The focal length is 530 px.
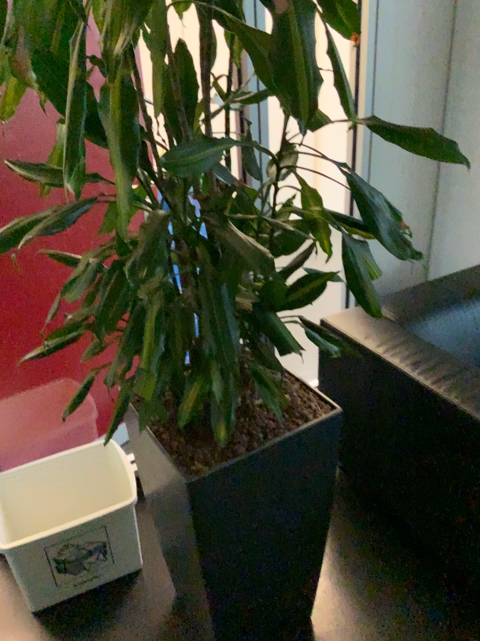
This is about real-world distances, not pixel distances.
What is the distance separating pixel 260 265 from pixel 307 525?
851 millimetres

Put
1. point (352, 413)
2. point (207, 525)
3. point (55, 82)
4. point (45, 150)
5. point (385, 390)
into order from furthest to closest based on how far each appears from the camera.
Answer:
1. point (352, 413)
2. point (385, 390)
3. point (45, 150)
4. point (207, 525)
5. point (55, 82)

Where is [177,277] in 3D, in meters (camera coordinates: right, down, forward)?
(-0.12, -0.07, 1.03)

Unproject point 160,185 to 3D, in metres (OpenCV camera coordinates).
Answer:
(-0.14, -0.22, 0.92)

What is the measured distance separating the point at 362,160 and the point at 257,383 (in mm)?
1234

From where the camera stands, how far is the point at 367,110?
199 cm

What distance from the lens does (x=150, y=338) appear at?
86 centimetres

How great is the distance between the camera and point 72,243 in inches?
67.2

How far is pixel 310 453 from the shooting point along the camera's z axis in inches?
47.4

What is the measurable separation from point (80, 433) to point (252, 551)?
100 cm

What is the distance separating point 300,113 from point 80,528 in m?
1.38

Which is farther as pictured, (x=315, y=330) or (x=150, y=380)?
(x=315, y=330)

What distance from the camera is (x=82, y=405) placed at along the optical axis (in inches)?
78.4

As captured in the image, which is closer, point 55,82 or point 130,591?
point 55,82

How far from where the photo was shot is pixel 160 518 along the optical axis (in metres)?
1.35

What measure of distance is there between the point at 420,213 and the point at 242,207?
59.0 inches

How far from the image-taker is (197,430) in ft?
3.80

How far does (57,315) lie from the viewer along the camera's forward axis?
1460 mm

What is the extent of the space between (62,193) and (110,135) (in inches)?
35.4

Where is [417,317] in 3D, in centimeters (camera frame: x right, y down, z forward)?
(60, 2, 180)

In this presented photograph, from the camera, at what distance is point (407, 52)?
192 cm

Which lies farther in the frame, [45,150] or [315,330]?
[45,150]

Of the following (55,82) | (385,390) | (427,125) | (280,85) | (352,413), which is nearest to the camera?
(280,85)
